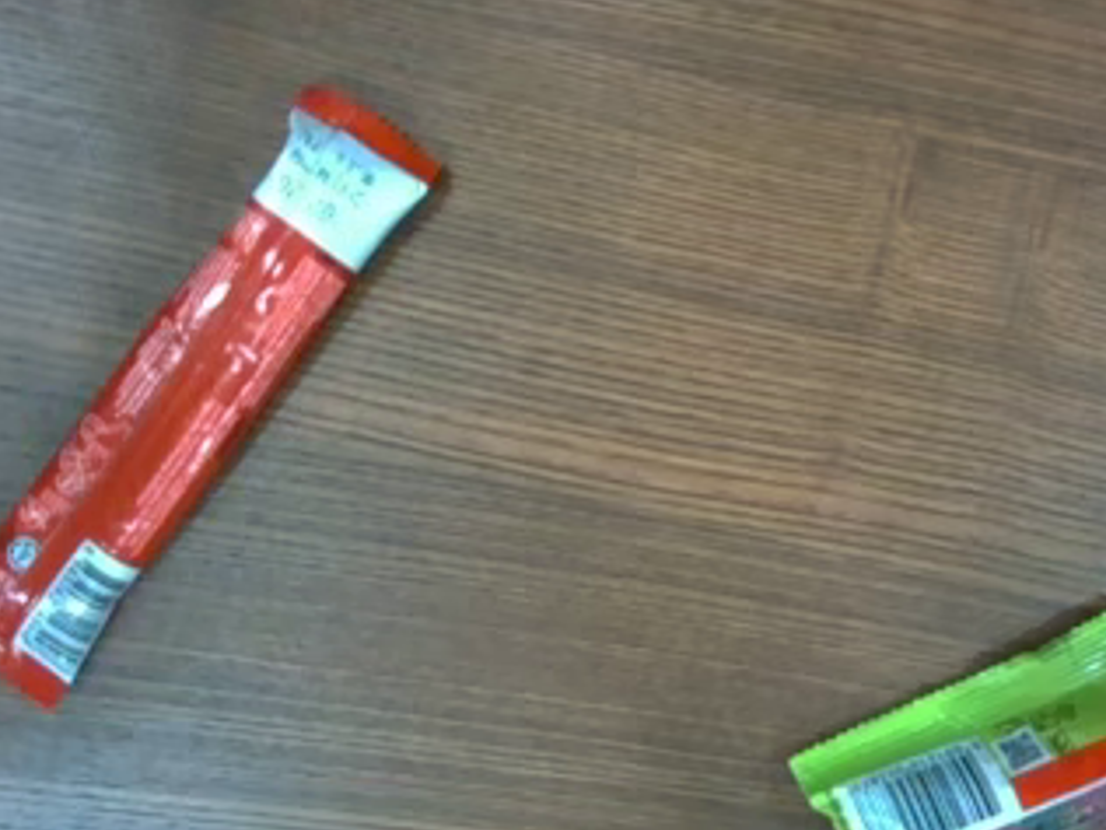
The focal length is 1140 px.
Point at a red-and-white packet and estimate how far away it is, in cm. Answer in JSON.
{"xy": [26, 604], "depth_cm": 25.3}
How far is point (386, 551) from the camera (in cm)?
26.8
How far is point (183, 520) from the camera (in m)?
0.261
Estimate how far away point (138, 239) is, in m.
0.254
